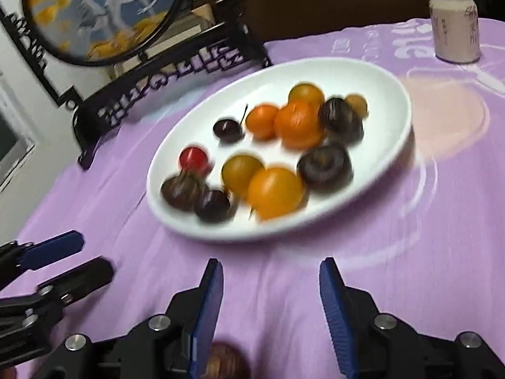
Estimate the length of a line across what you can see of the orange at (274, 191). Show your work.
Physical size ≈ 3.9 cm
Endpoints: (248, 202), (301, 181)
Apparent size = √((301 − 248)² + (202 − 181)²) = 57 px
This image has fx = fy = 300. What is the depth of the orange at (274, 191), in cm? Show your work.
Depth = focal length × physical size / apparent size = 300 × 3.9 / 57 = 20.5 cm
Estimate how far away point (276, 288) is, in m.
0.18
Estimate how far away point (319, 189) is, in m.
0.21
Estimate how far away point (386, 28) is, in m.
0.43
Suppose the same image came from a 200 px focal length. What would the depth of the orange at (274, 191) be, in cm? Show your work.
Depth = focal length × physical size / apparent size = 200 × 3.9 / 57 = 13.7 cm
